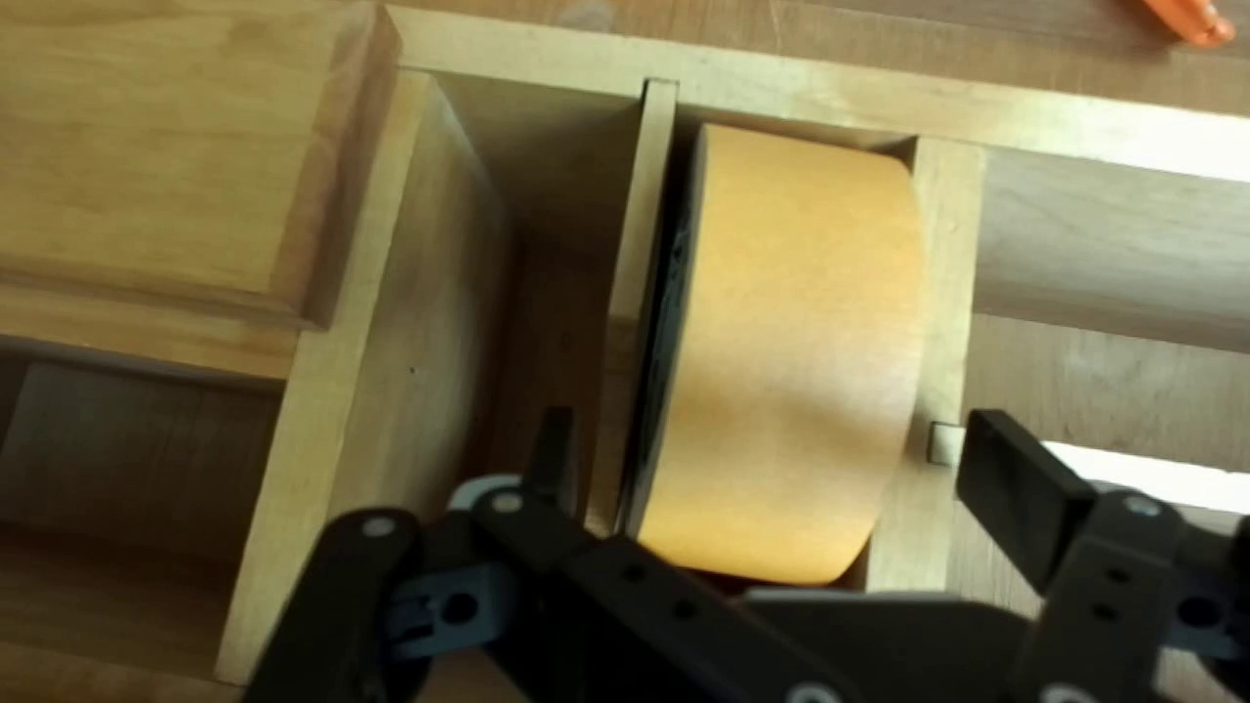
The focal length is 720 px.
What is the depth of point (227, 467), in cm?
31.2
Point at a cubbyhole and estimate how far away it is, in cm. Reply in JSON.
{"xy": [946, 226], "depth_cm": 18.2}
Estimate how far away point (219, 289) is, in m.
0.161
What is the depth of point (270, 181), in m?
0.164
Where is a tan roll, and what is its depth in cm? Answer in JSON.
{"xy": [790, 361], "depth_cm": 15.3}
